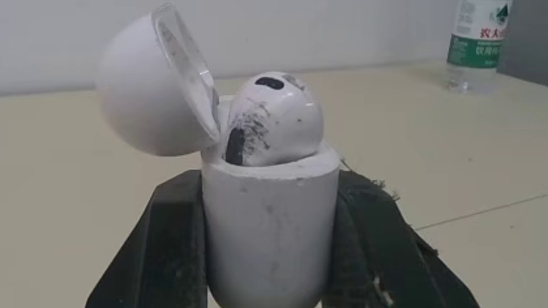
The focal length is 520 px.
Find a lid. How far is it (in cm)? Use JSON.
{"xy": [155, 86], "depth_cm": 6.6}
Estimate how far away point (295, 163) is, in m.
0.07
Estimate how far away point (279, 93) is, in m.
0.07
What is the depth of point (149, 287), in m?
0.06
